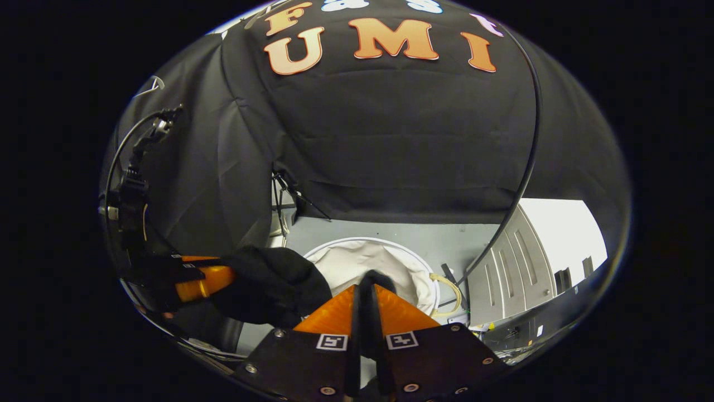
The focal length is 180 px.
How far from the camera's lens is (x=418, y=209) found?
102.4cm

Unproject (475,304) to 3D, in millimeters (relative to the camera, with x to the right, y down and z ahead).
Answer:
(501, 479, 523)

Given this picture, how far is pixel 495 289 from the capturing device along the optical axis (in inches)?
16.44

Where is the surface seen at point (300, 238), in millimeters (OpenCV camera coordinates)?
(-368, 237, 1082)

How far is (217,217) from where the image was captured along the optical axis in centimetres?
81.2

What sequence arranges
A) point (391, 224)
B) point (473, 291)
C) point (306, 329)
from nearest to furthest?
point (306, 329) → point (473, 291) → point (391, 224)

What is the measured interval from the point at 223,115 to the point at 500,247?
55.28 inches

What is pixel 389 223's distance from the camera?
1095 mm

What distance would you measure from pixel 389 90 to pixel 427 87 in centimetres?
17.1

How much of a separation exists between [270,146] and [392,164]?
689 millimetres

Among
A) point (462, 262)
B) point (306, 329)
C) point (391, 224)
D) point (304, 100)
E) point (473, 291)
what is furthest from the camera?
point (391, 224)

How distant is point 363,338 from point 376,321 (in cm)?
1.9

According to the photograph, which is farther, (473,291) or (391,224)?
(391,224)

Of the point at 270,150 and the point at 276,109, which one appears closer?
the point at 276,109

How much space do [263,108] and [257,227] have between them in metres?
0.808

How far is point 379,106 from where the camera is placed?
0.666 meters

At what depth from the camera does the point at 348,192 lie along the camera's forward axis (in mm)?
1023

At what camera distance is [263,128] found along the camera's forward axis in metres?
0.807

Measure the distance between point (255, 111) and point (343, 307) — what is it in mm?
1066

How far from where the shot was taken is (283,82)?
62.6cm

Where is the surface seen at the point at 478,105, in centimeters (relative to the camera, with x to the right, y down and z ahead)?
(55.5, -51.9, 55.3)

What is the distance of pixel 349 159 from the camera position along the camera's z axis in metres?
0.878

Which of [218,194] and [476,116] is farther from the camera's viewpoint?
[218,194]
